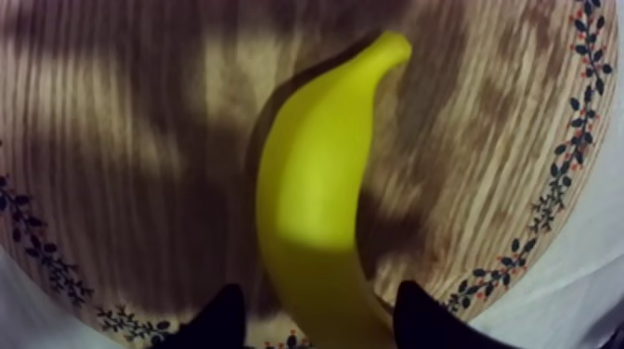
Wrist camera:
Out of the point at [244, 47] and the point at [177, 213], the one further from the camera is the point at [177, 213].
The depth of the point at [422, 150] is fifteen centimetres.
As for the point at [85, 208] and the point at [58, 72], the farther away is the point at [85, 208].
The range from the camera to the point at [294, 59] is thirteen centimetres.
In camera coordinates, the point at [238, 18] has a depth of twelve centimetres.
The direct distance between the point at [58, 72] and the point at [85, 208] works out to six centimetres.
